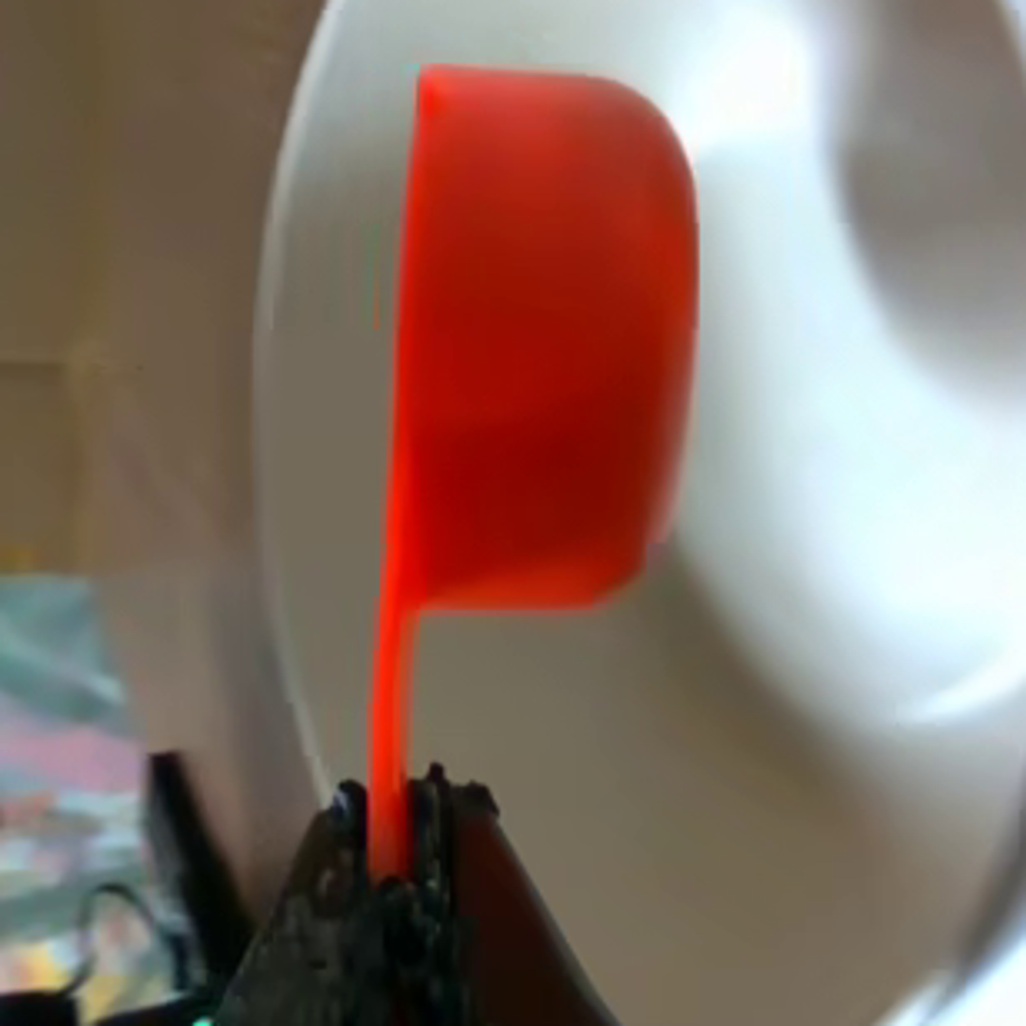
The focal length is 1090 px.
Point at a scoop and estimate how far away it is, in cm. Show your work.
Position in the image: (547, 308)
Opposite edges: (390, 468), (672, 488)
Size in the image = sqrt((672 - 390)**2 + (488 - 468)**2) = 283 px
Actual size ~ 2.8 cm
Distance = focal length * actual size / size in the image = 1090 * 2.8 / 283 = 10.8 cm
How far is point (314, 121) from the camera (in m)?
0.190
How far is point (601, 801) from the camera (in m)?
0.187
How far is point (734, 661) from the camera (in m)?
0.191
